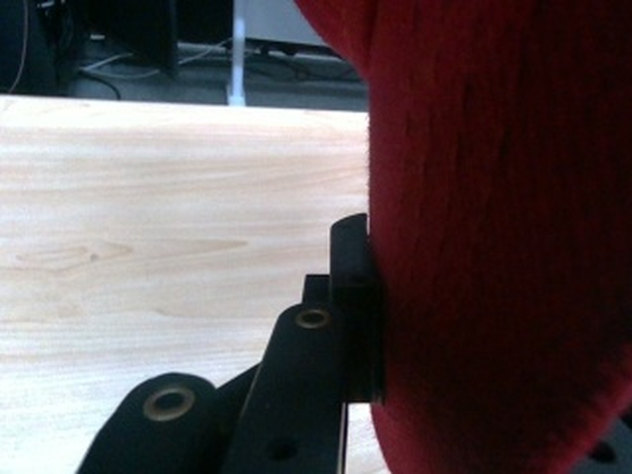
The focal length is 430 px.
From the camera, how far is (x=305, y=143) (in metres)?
0.403

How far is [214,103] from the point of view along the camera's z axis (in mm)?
1627

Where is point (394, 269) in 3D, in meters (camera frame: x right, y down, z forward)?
(0.014, 0.006, 0.078)

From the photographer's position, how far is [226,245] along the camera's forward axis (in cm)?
28.9

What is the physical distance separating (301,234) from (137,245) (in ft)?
0.355

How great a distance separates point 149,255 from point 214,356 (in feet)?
0.274

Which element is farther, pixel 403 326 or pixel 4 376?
pixel 4 376

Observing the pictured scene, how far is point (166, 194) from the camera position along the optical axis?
317 mm

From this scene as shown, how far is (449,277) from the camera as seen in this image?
60mm

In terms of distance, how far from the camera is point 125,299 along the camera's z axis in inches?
9.71

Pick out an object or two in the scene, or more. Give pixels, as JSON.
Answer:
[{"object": "red fabric", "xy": [534, 228]}]

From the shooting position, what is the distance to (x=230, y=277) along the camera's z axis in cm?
27.0

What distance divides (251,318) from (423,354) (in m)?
0.190

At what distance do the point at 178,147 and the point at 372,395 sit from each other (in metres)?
0.321

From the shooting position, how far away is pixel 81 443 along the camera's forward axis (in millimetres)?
190

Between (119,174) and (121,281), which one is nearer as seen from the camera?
(121,281)

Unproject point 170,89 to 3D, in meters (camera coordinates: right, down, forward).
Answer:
(-0.548, -0.559, 1.644)

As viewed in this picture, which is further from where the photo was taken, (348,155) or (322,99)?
(322,99)
